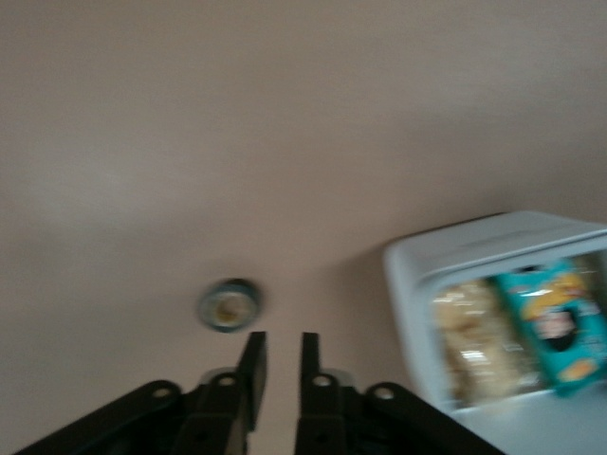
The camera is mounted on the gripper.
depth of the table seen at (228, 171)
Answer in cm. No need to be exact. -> ~33 centimeters
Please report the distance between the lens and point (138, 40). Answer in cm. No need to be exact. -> ~31 centimeters
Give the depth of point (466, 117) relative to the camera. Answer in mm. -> ~320 millimeters
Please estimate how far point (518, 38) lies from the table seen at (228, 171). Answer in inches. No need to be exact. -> ~11 inches
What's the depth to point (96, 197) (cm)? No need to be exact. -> ~34 centimeters
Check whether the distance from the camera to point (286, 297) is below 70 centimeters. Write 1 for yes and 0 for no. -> 1
